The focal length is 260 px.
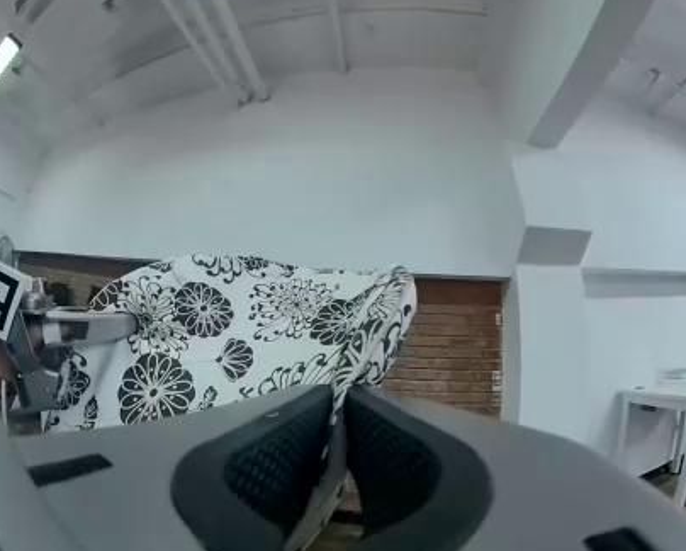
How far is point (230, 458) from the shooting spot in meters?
0.052

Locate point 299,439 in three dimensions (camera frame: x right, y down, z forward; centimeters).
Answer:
(-1.5, 5.8, 8.3)

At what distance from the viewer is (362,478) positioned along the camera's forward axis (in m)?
0.091

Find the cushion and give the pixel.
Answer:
(248, 329)

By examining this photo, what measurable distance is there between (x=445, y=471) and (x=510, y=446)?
21 mm

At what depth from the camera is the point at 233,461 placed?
5.3 centimetres

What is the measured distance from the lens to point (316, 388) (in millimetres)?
103

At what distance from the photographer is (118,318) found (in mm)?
247

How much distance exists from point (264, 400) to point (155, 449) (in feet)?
0.142

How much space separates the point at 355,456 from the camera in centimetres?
9.7

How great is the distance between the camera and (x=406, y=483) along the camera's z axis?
66 millimetres

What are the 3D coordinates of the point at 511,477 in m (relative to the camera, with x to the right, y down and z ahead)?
(0.037, 0.045, 0.042)

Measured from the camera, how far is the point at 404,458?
0.221 ft
